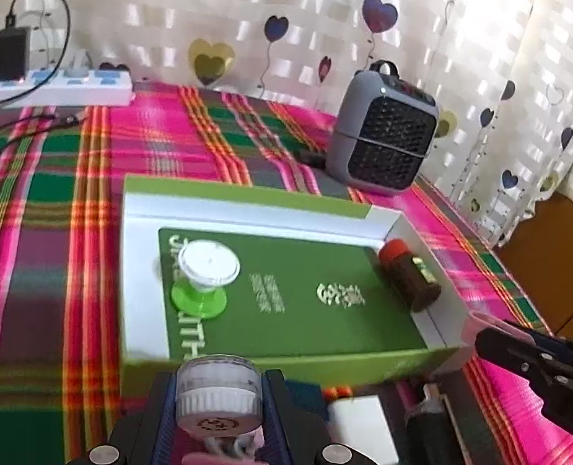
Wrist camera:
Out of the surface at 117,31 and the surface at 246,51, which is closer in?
the surface at 117,31

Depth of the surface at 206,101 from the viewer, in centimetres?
50.6 cm

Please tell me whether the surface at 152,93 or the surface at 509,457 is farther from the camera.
the surface at 152,93

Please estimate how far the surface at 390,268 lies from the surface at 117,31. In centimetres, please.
45.2 cm

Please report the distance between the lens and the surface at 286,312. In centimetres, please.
23.7 cm

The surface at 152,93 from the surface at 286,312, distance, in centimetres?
38.1 cm

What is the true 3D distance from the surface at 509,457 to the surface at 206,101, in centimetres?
52.9 cm

